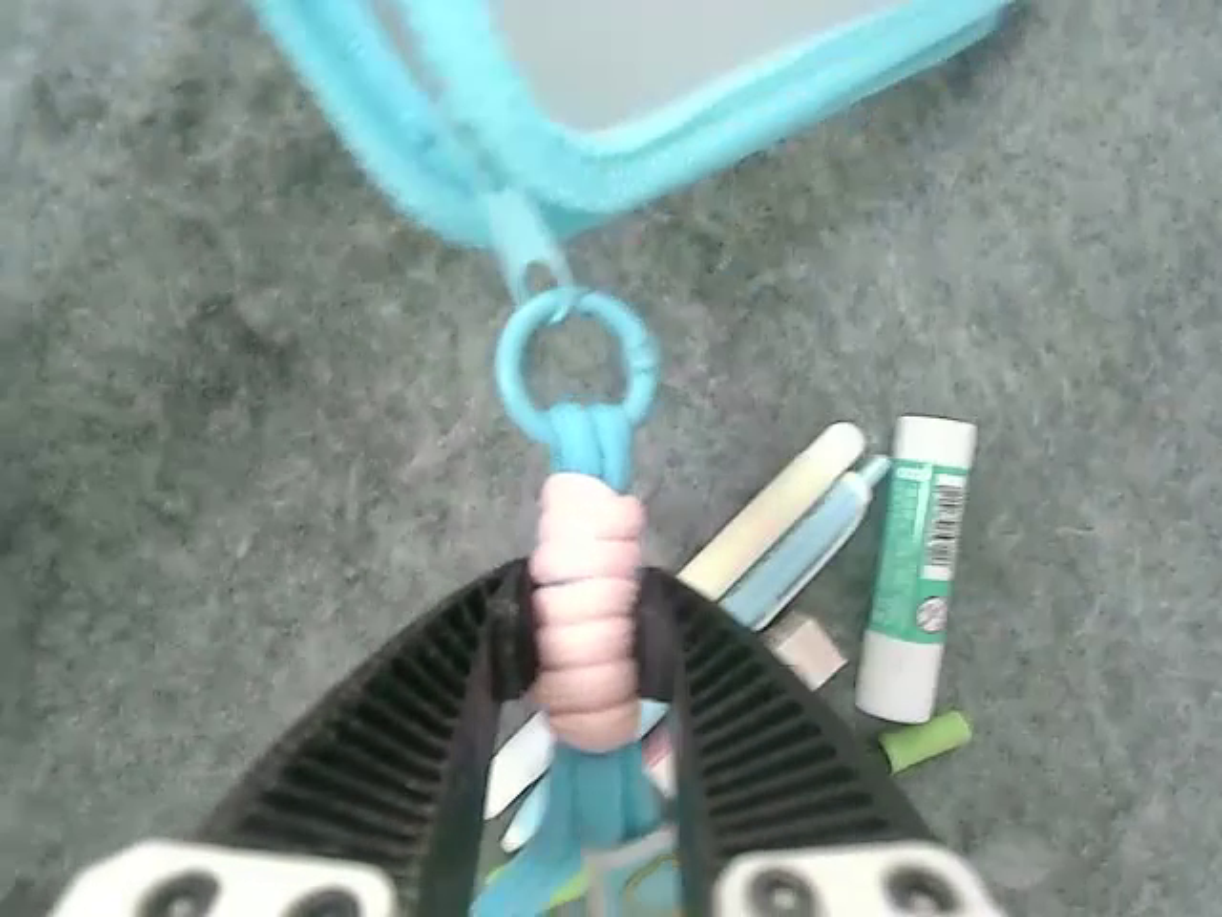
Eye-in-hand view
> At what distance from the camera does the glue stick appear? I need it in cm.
approximately 23.4cm
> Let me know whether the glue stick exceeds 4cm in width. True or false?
false
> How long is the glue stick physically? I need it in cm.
approximately 8.3cm
